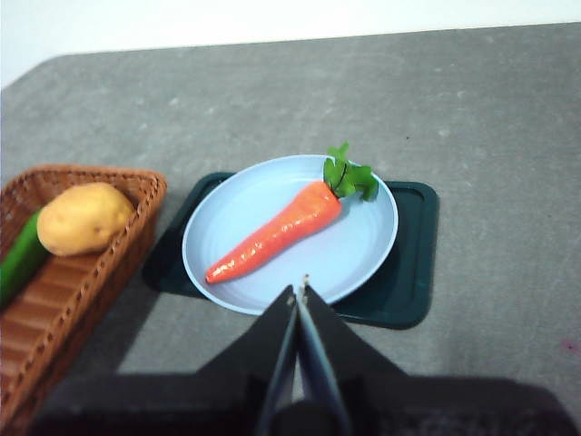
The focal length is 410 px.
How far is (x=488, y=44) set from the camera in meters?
0.60

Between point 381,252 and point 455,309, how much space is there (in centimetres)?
7.1

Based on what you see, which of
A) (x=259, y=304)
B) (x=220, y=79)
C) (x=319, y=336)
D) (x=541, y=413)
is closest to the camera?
(x=541, y=413)

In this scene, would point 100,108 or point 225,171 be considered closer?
point 225,171

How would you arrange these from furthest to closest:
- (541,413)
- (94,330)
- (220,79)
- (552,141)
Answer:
(220,79)
(552,141)
(94,330)
(541,413)

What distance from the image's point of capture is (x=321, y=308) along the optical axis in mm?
110

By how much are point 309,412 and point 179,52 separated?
2.758 ft

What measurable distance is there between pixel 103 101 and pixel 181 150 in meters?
0.26

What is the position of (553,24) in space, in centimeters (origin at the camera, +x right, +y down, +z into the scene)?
(38.2, -28.8, 61.1)

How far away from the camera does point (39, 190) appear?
0.47 metres

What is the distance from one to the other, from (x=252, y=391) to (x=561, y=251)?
357 millimetres

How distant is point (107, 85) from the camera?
0.75 meters

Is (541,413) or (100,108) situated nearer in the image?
(541,413)

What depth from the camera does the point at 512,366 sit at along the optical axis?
285mm

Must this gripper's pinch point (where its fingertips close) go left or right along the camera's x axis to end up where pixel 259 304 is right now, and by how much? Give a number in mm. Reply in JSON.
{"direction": "left", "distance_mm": 33}

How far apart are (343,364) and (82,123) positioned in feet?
2.30

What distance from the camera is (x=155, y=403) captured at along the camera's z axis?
0.174ft

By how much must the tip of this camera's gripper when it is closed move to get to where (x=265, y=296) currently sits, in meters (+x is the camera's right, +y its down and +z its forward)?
(-0.029, 0.039, 0.231)

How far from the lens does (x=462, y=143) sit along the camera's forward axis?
0.46 m

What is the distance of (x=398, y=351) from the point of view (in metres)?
0.31

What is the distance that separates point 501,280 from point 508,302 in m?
0.02

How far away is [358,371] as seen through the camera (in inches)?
3.13

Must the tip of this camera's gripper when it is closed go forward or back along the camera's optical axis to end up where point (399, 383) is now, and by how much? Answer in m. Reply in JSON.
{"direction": "back", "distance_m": 0.067}

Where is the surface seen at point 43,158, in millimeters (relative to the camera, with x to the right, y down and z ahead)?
(-374, -86, 604)

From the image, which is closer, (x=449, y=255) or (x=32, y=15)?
(x=449, y=255)

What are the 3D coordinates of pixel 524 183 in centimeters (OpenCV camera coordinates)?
(22.0, -3.2, 40.0)

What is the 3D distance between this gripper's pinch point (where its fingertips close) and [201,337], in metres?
0.25
